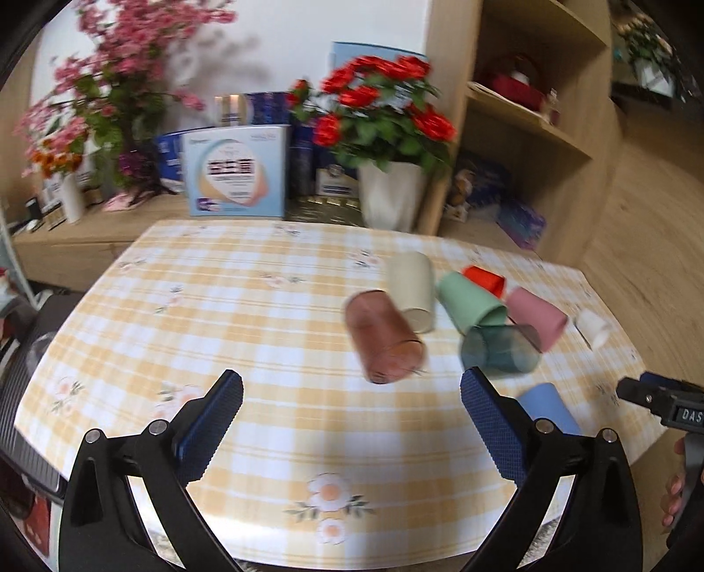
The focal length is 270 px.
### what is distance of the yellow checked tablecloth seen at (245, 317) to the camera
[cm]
34.9

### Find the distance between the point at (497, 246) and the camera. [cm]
70.7

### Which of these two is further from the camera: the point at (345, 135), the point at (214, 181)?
point at (214, 181)

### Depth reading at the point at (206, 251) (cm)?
46.5

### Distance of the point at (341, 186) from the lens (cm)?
80.4

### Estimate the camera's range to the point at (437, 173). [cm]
51.9

